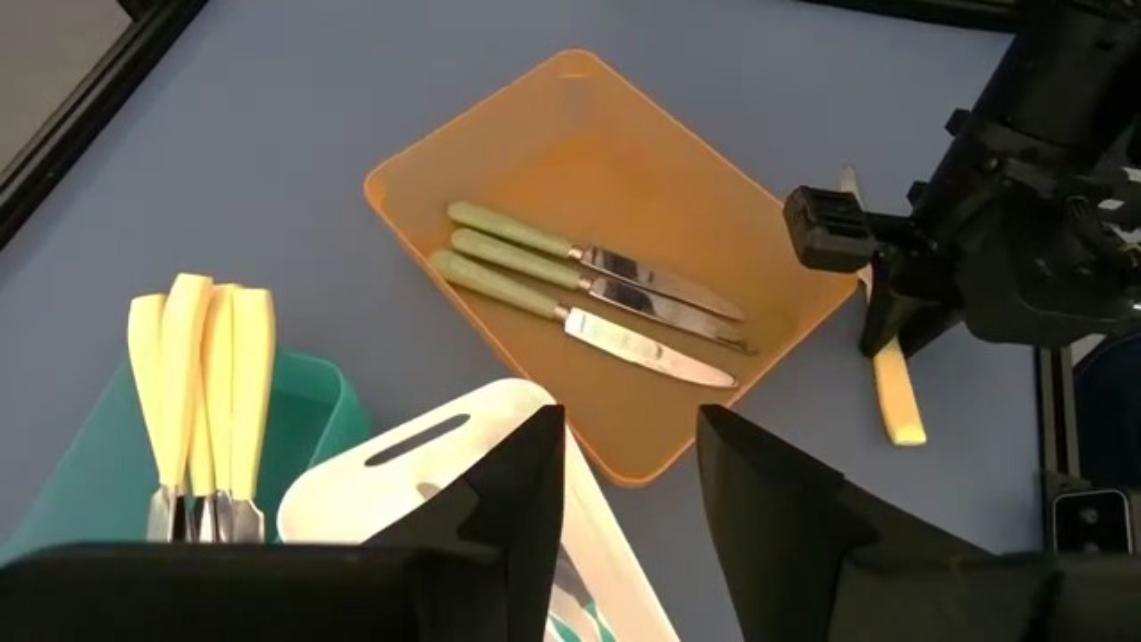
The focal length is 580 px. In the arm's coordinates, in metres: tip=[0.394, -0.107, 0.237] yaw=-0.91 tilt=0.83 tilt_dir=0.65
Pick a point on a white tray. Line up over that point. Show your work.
White tray: pixel (419, 471)
Going straight down, the gripper lands at: (594, 544)
Offset right in the picture ≈ -0.089 m
Offset up in the picture ≈ 0.037 m
Picture right, in the arm's axes = (cos(yaw), sin(yaw)) = (cos(-0.91), sin(-0.91)) = (0.614, -0.790)
Picture up, in the arm's axes = (-sin(yaw), cos(yaw)) = (0.790, 0.614)
Move = offset right × picture right + offset up × picture up = -0.089 × (0.614, -0.790) + 0.037 × (0.790, 0.614) = (-0.025, 0.093) m
Goal = tip + move = (0.394, -0.107) + (-0.025, 0.093) = (0.369, -0.014) m
Length of the move = √((-0.025)² + 0.093²) = 0.096 m
Lined up already (within 0.02 m)? 0.096 ≥ 0.02, so no
